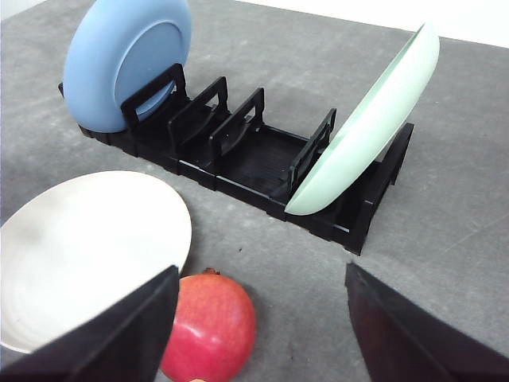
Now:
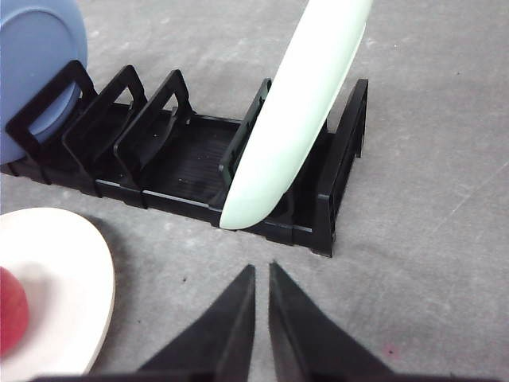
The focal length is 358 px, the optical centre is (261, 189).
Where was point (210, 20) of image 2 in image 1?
[282, 49]
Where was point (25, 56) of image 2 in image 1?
[149, 54]
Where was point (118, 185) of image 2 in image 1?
[198, 167]
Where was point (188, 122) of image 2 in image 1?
[257, 129]
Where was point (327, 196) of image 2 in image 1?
[371, 203]
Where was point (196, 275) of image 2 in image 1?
[249, 248]
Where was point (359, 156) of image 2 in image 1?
[393, 183]
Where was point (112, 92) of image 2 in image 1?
[208, 95]
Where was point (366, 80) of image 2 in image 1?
[412, 125]
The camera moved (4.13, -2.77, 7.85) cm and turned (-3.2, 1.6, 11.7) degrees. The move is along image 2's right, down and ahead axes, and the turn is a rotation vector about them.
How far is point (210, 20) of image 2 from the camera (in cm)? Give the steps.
Same point in image 1: (282, 49)
Lens distortion: small
Without the rotation = (282, 49) rotated by (3.2, -1.6, -11.7) degrees = (241, 25)
Disparity in x = 241 − 210 = 31 px
Pixels from centre = 241 − 261 = -20 px
Depth = (focal length × move right − pixels from centre × move ahead) ÷ disparity = (358 × 4.13 − (-20) × 7.85) ÷ 31 = (1478.54 − (-157)) ÷ 31 = 1635.54 ÷ 31 = 52.8 cm
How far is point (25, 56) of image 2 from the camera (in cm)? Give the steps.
Same point in image 1: (149, 54)
Lens distortion: small
Without the rotation = (149, 54) rotated by (3.2, -1.6, -11.7) degrees = (107, 57)
Disparity in x = 107 − 25 = 82 px
Pixels from centre = 107 − 261 = -154 px
Depth = (focal length × move right − pixels from centre × move ahead) ÷ disparity = (358 × 4.13 − (-154) × 7.85) ÷ 82 = (1478.54 − (-1208.9)) ÷ 82 = 2687.44 ÷ 82 = 32.8 cm
